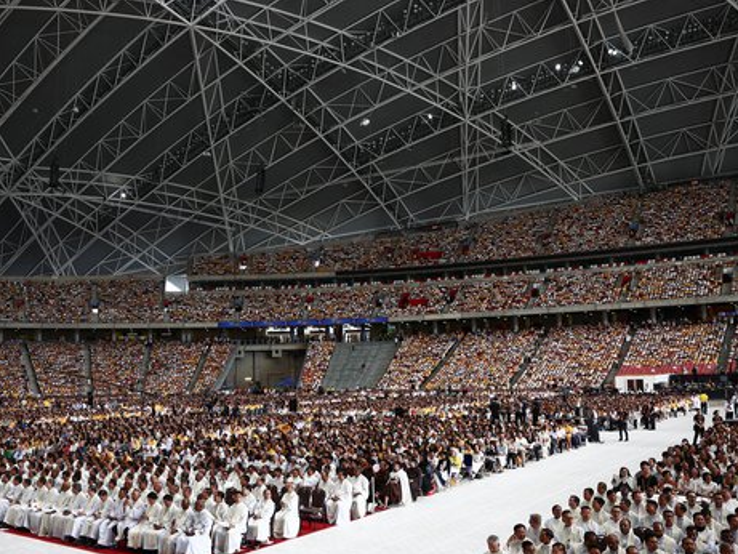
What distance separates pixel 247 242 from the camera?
63.1m

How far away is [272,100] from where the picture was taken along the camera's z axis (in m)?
39.7

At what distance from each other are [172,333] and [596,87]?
4329cm

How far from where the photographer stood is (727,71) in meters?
38.5

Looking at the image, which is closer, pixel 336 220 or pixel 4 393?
pixel 4 393

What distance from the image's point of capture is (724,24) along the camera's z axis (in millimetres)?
34232

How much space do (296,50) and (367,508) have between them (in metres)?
23.6

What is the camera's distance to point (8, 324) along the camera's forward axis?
5593 cm

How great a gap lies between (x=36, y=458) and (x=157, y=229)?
38.9 metres

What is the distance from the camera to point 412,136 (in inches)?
1797

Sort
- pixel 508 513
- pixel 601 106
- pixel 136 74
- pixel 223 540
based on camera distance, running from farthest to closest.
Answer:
pixel 601 106
pixel 136 74
pixel 508 513
pixel 223 540

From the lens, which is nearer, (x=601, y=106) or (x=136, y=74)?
(x=136, y=74)

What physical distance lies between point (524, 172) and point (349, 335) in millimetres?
22370

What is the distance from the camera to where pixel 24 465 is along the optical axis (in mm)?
18709

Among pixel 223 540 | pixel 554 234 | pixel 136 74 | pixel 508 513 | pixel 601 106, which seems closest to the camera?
pixel 223 540

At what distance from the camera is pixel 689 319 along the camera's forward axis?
4920 centimetres

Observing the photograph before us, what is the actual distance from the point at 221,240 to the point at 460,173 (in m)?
24.7

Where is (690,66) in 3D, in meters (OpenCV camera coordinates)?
(17.74, -11.62, 38.68)

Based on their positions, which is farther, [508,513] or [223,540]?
[508,513]

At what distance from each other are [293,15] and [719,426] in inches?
967

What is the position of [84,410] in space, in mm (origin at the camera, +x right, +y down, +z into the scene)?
(-15671, 7346, 35976)

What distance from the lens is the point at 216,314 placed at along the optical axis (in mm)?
62604

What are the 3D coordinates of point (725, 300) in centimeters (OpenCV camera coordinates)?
(2365, 158, 4604)
